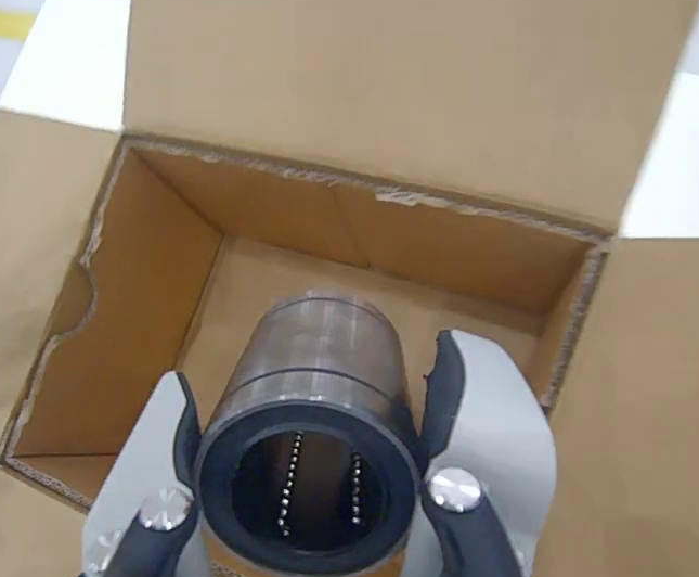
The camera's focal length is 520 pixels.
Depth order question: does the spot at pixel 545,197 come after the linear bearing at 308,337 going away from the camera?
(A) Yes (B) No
A
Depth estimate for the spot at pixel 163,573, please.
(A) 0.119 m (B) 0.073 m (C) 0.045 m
B
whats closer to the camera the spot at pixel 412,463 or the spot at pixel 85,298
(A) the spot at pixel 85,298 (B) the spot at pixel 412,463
B
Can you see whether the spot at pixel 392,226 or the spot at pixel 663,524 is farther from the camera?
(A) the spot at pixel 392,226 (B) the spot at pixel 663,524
A
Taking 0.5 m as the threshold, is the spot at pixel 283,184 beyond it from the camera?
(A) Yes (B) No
B
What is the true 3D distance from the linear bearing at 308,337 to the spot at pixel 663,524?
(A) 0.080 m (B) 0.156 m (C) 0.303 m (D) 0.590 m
B
